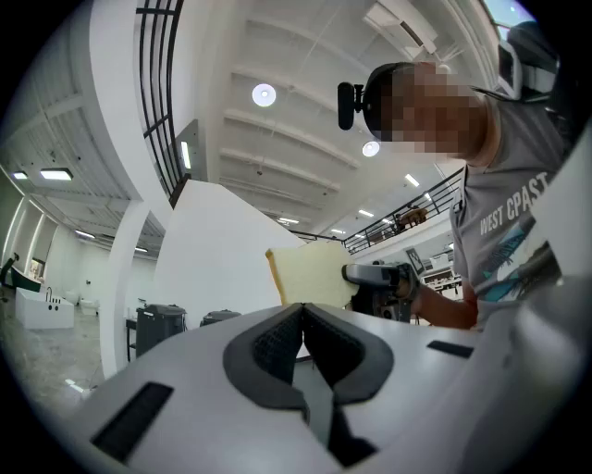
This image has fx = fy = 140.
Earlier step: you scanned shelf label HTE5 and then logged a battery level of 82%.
> Which is farther out, the spot at 263,175 or the spot @ 310,277? Reply in plain English.
For the spot at 263,175 versus the spot @ 310,277, the deeper object is the spot at 263,175.
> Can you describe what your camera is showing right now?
Beyond my black gripper fingers, a person in a printed T-shirt with a device strapped to their head leans in beside a thin yellow item held by another gripper, inside a bright, high-ceilinged room with railings.
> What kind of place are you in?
A large indoor space with white walls
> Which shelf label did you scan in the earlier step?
I scanned shelf label HTE5.
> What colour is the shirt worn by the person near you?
The person's shirt is grey.
